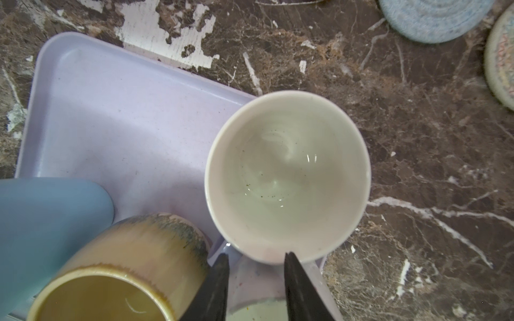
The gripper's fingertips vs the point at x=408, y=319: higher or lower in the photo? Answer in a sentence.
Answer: The gripper's fingertips are higher in the photo.
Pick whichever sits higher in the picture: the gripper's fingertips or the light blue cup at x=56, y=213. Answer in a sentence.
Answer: The light blue cup at x=56, y=213 is higher in the picture.
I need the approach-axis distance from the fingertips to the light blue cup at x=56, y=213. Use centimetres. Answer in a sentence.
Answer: The fingertips would draw level with the light blue cup at x=56, y=213 after a forward move of 4.0 cm.
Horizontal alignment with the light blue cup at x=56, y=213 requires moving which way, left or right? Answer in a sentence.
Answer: The light blue cup at x=56, y=213 lies to the gripper's left.
